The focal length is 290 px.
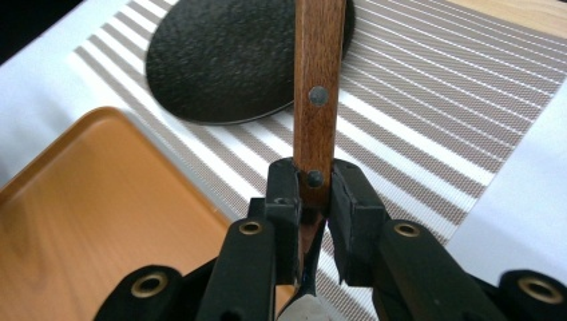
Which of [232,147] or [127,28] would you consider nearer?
[232,147]

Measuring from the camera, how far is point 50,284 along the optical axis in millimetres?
235

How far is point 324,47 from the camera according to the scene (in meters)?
0.076

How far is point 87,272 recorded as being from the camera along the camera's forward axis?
0.759 ft

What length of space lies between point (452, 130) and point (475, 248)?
0.085 meters

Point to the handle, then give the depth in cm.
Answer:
[318, 94], 7.8 cm

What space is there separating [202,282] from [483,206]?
0.197m

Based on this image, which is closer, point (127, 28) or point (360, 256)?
point (360, 256)

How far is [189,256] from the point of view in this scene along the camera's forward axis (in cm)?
21.7

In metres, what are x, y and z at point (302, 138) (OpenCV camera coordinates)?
(0.006, -0.006, 0.082)

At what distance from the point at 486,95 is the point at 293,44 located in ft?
0.545

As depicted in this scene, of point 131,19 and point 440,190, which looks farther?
point 131,19

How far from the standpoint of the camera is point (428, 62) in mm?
245

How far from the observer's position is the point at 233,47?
293 millimetres

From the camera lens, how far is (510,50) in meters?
0.234

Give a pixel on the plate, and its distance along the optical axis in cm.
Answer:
[221,60], 28.8 cm

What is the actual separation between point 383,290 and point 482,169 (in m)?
0.176

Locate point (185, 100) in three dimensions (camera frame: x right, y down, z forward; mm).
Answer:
(-89, -54, 264)

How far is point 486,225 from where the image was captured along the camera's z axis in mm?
185
